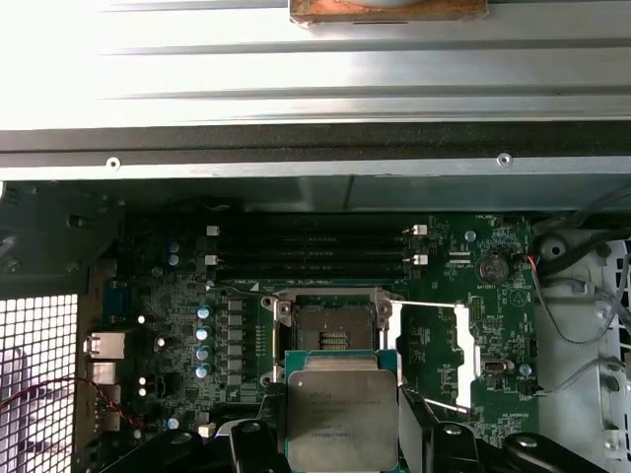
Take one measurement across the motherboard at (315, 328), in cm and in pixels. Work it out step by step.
True size: about 30.2 cm
Opposite edges: (98, 330), (534, 327)
Size in pixels = sqrt((534 - 98)^2 + (330 - 327)^2) = 436 px
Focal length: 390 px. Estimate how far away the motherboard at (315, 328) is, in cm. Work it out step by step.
Distance = focal length * true size / size in pixels = 390 * 30.2 / 436 = 27.0 cm
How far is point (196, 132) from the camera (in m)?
0.137
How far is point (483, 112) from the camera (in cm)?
30.8
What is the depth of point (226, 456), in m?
0.101
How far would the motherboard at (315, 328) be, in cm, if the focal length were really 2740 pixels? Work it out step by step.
Distance = focal length * true size / size in pixels = 2740 * 30.2 / 436 = 189.8 cm
